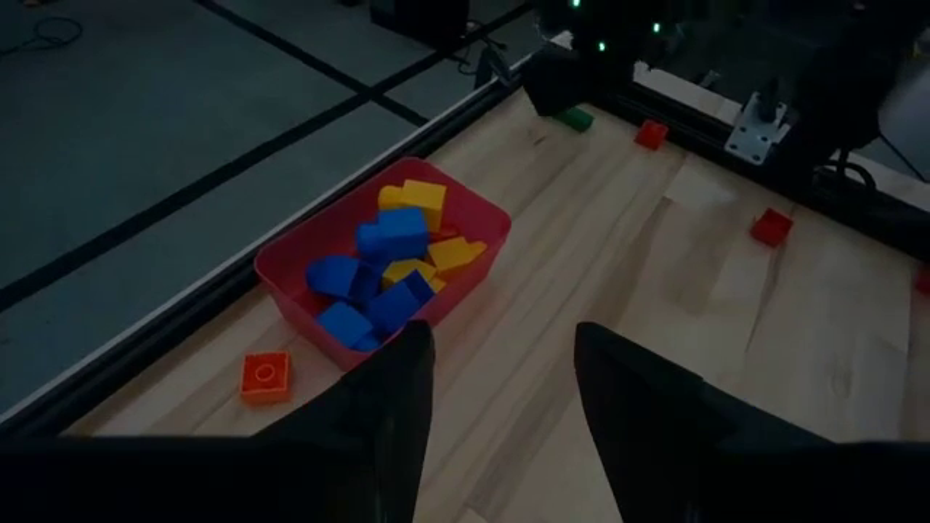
Would shoving the red bin at (321, 238) leftward bring it closer to the middle of the picture?
No.
Were the orange square brick at (263, 390) exchanged with an item placed at the very middle of the picture, in which direction, left or right, would the orange square brick at (263, 390) be carried?
Right.
